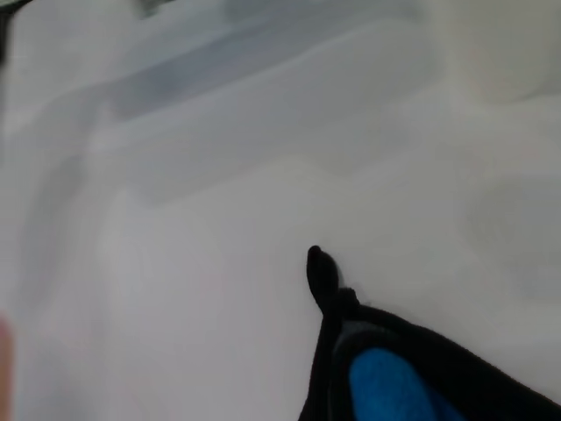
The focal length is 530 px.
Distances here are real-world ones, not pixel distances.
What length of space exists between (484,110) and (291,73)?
0.115 m

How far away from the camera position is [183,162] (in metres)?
0.323

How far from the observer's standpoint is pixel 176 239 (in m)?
0.294

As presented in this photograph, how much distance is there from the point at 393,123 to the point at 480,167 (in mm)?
54

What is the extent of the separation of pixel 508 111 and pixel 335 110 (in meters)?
0.090

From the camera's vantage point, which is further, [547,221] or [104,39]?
[104,39]

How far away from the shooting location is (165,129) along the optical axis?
0.343m

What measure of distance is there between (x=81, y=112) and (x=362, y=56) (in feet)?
0.681

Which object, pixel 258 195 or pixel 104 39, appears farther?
pixel 104 39

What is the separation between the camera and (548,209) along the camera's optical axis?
221mm

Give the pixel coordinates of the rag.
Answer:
(394, 381)

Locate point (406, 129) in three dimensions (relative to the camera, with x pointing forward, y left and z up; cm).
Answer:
(27.3, -6.2, 4.2)

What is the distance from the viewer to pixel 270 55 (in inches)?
12.92

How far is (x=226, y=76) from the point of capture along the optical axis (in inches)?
13.27

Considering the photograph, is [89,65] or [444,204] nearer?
[444,204]

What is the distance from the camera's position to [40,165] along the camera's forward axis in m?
0.376

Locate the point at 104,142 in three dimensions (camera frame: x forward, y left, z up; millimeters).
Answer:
(360, 123, 47)

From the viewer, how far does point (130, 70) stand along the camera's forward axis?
1.228 ft
